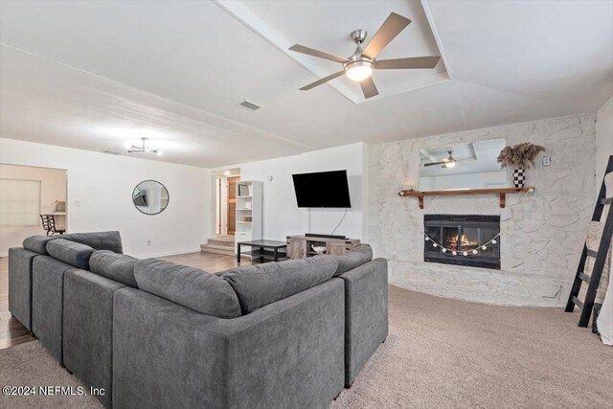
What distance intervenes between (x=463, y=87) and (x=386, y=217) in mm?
2647

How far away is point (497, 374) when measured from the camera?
2045 mm

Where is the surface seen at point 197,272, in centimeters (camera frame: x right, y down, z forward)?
(-54, 34, 138)

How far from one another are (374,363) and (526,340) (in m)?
1.56

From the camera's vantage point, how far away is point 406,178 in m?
4.84

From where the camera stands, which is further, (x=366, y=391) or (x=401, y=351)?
(x=401, y=351)

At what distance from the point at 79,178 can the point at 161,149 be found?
70.3 inches

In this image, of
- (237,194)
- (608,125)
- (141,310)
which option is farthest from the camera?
(237,194)

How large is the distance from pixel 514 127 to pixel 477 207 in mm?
1226

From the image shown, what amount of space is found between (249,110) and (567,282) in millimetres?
4512

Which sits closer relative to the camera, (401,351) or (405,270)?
(401,351)

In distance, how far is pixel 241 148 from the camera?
5566 millimetres

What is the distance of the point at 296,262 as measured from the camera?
5.35 feet

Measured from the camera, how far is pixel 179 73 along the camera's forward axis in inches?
99.0

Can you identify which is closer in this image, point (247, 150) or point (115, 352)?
point (115, 352)

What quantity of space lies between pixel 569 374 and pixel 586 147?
2973 millimetres

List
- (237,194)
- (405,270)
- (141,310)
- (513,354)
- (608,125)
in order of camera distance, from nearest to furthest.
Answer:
(141,310) → (513,354) → (608,125) → (405,270) → (237,194)

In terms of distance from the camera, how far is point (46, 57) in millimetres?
2258

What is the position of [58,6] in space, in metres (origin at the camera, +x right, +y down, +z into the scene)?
(-1.51, -1.21, 1.70)

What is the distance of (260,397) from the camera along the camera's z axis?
115 centimetres

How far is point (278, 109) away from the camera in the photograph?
3.43 metres

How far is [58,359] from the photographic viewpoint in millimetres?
2057

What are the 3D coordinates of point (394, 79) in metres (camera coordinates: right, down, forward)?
(0.90, -1.28, 2.86)
